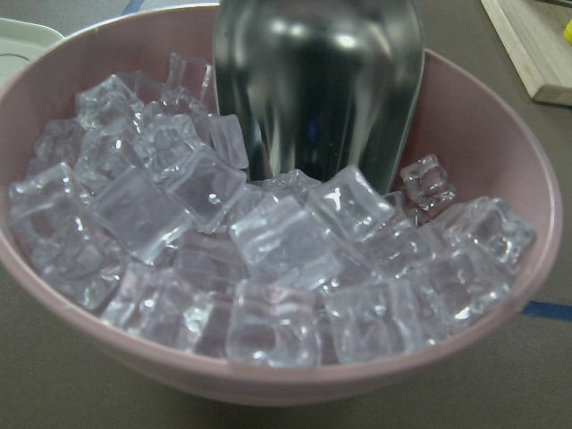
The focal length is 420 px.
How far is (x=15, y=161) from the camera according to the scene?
141 mm

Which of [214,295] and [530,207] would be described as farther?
[530,207]

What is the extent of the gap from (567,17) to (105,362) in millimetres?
537

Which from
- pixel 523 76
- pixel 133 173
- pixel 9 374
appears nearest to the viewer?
pixel 133 173

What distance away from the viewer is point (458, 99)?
0.20m

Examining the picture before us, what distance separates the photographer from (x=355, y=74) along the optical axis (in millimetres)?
173

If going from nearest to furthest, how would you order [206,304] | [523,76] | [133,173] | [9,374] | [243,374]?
[243,374] < [206,304] < [133,173] < [9,374] < [523,76]

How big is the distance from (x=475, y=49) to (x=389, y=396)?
34.7 cm

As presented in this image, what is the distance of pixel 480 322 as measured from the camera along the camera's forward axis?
13.3 cm

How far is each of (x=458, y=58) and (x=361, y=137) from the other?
26.2 cm

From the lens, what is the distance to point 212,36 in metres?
0.20

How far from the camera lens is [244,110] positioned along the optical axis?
0.19m

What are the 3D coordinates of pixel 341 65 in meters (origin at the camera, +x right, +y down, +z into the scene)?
(0.023, -0.062, 0.171)

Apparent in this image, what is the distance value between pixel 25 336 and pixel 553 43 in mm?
490

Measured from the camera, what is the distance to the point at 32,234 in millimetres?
129

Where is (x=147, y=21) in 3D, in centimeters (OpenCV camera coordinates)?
(-6.2, -8.6, 18.3)

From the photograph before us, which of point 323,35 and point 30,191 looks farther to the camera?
point 323,35

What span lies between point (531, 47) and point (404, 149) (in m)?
0.27

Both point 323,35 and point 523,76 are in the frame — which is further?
point 523,76

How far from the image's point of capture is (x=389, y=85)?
17.9 cm

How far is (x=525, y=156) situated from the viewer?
6.93 inches

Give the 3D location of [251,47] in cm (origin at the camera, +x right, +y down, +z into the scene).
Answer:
(-1.5, -7.1, 17.5)

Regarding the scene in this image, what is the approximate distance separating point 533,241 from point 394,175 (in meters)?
0.07
